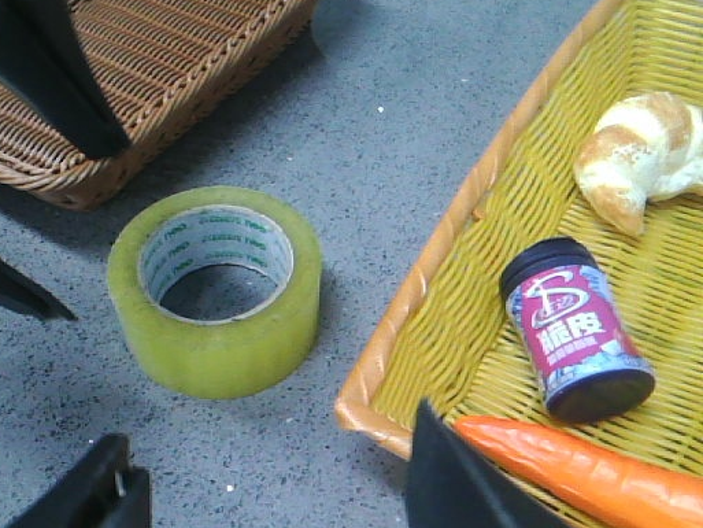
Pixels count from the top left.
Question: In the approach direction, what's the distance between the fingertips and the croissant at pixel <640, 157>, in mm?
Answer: Approximately 283 millimeters.

